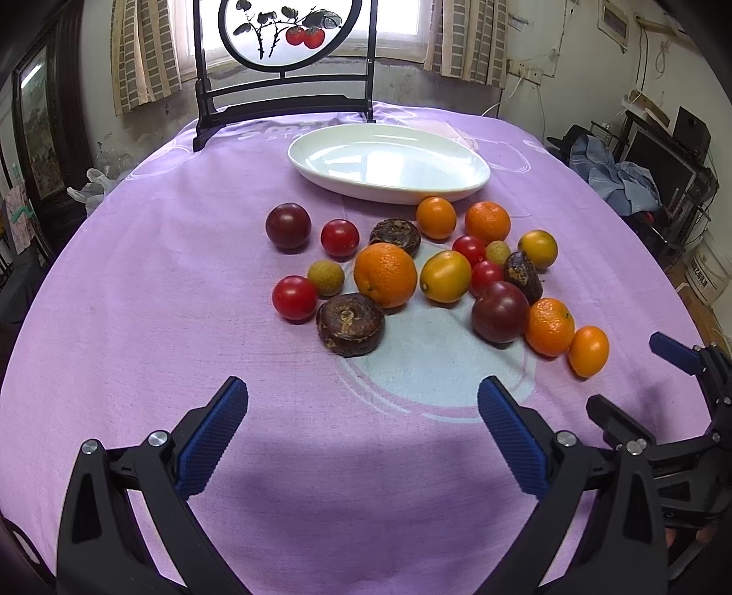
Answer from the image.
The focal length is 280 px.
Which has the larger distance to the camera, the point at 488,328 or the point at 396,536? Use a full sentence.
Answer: Of the pair the point at 488,328 and the point at 396,536, the one farther out is the point at 488,328.
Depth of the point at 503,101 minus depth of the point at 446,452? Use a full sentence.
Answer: The point at 503,101 sits deeper in the scene than the point at 446,452, by 0.77 meters.
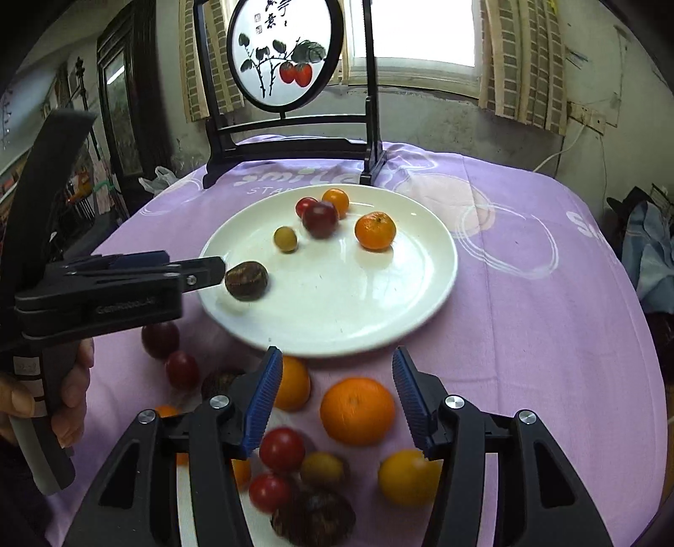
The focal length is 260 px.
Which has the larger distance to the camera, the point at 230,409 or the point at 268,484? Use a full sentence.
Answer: Of the pair the point at 230,409 and the point at 268,484, the one farther out is the point at 268,484.
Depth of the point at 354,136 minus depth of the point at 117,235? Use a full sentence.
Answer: The point at 354,136 sits deeper in the scene than the point at 117,235, by 0.61 meters.
